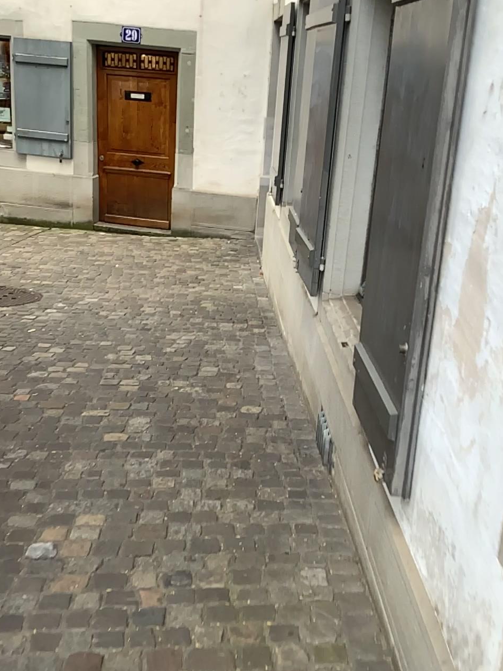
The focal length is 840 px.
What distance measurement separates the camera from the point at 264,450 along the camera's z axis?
354cm

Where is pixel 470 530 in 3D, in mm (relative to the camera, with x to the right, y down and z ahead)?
(445, 396, 1701)

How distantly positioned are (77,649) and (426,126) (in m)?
1.59

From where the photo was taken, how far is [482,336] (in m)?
1.69

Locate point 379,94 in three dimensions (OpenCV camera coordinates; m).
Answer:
(0.43, -0.81, 2.81)

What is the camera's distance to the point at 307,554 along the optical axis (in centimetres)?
269

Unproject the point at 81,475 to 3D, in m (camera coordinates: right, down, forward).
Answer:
(-0.65, 0.54, 3.26)

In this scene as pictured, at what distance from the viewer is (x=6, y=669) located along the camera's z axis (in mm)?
2114

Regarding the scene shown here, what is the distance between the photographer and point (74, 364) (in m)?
4.58

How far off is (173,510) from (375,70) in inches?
73.1

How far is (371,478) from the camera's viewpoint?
2648mm

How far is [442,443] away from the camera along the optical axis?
1911mm

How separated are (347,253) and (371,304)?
1433 mm

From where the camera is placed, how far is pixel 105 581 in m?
2.52

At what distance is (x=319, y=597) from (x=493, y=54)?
61.1 inches

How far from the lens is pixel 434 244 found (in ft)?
6.58
